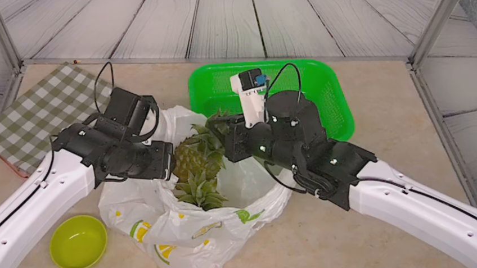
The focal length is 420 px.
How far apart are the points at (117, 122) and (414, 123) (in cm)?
82.8
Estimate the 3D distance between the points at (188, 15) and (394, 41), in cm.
60.6
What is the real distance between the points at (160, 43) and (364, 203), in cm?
81.0
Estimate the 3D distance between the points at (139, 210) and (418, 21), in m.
0.913
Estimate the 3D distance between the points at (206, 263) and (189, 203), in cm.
15.1
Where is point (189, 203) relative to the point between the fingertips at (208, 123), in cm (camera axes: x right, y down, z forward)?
-3.4, 13.4, -3.9
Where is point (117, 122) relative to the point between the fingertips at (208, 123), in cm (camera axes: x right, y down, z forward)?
-14.1, -1.3, -14.4
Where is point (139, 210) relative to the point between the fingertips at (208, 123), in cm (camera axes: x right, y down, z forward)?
-13.4, 17.3, 5.6
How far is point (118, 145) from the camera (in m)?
0.595
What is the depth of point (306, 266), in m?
0.863
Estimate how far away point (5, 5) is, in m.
1.132
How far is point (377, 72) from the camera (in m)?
1.222
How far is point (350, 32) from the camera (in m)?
1.212
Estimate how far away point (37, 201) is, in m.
0.490
